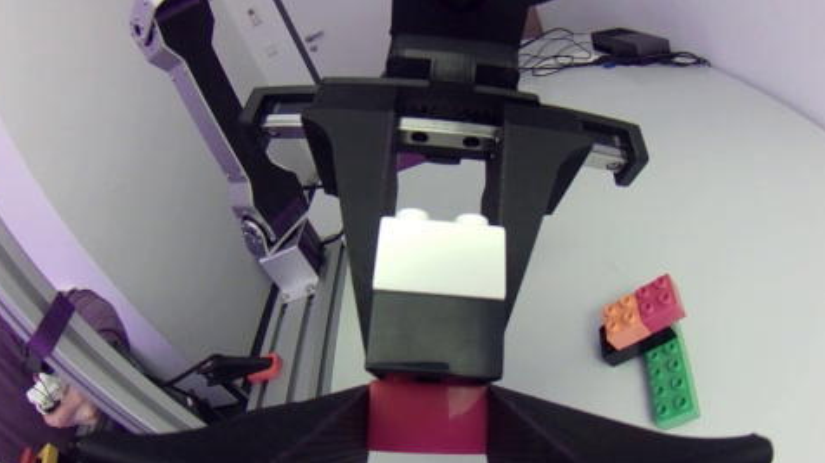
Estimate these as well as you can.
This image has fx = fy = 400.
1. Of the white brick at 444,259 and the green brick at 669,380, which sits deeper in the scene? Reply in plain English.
For the white brick at 444,259 versus the green brick at 669,380, the deeper object is the green brick.
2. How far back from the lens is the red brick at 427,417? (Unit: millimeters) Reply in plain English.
Seen from the camera, the red brick at 427,417 lies at a depth of 100 mm.
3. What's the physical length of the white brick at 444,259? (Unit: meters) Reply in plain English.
The object referred to as the white brick at 444,259 is roughly 0.031 m long.
